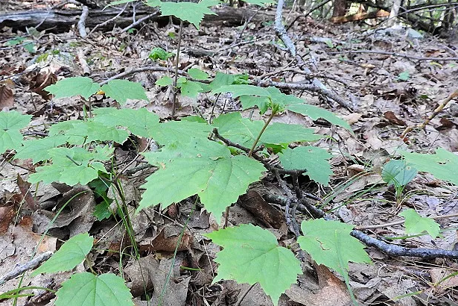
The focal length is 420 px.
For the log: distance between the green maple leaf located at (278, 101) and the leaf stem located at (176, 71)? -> Approx. 206 millimetres
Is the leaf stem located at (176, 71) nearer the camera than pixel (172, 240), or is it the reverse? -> Pixel (172, 240)
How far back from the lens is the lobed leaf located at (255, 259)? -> Approx. 288 millimetres
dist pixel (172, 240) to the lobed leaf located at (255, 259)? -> Approx. 135 millimetres
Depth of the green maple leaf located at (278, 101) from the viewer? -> Approx. 330 millimetres
